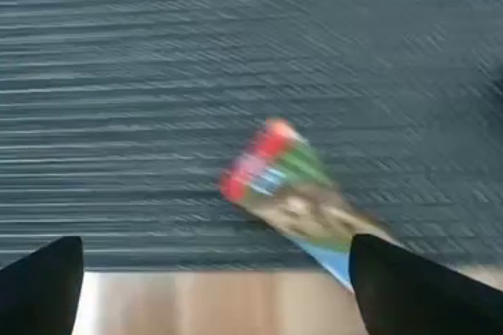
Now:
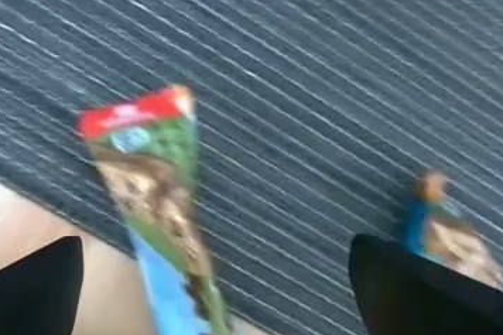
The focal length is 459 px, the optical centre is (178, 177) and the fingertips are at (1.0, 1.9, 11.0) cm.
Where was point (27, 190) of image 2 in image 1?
[213, 266]
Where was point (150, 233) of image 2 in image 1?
[331, 241]
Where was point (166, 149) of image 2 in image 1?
[298, 171]
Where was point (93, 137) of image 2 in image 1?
[241, 196]
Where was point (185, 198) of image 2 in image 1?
[338, 199]
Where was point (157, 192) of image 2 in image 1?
[314, 207]
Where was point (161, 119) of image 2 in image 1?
[283, 153]
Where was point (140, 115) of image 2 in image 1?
[262, 158]
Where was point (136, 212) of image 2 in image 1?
[309, 233]
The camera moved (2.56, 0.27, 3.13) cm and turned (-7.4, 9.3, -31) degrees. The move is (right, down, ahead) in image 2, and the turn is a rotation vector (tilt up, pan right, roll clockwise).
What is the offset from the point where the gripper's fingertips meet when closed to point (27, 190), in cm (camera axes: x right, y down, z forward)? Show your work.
In image 1: (213, 266)
Lens distortion: small
Without the rotation = (213, 266) rotated by (7.4, -9.3, 31) degrees = (107, 194)
Shift in x = 107 − 27 = 80 px
Pixels from centre = 107 − 178 = -71 px
Depth = (focal length × move right − pixels from centre × move ahead) / shift = (459 × 2.56 − (-71) × 3.13) / 80 = (1175.04 − (-222.23)) / 80 = 1397.27 / 80 = 17.5 cm
Right of the camera = (x − centre x) × depth / focal length = (27 − 178) × 17.5 / 459 = -5.8 cm
Down from the camera = (y − centre y) × depth / focal length = (190 − 177) × 17.5 / 459 = 0.5 cm
From the fingertips = (right, down, depth) − fingertips = (-5.8, 0.5, 17.5) − (1.0, 1.9, 11.0) = (-6.8, -1.4, 6.5) cm
Would closing now pinch that exact spot? no
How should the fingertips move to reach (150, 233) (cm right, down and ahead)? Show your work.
In image 1: (331, 241)
Lens distortion: small
Without the rotation = (331, 241) rotated by (7.4, -9.3, 31) degrees = (217, 230)
Shift in x = 217 − 150 = 67 px
Pixels from centre = 217 − 178 = 39 px
Depth = (focal length × move right − pixels from centre × move ahead) / shift = (459 × 2.56 − 39 × 3.13) / 67 = (1175.04 − 122.07) / 67 = 1052.97 / 67 = 15.7 cm
Right of the camera = (x − centre x) × depth / focal length = (150 − 178) × 15.7 / 459 = -1.0 cm
Down from the camera = (y − centre y) × depth / focal length = (233 − 177) × 15.7 / 459 = 1.9 cm
From the fingertips = (right, down, depth) − fingertips = (-1.0, 1.9, 15.7) − (1.0, 1.9, 11.0) = (-2.0, 0.0, 4.7) cm
Would closing now pinch that exact spot? no
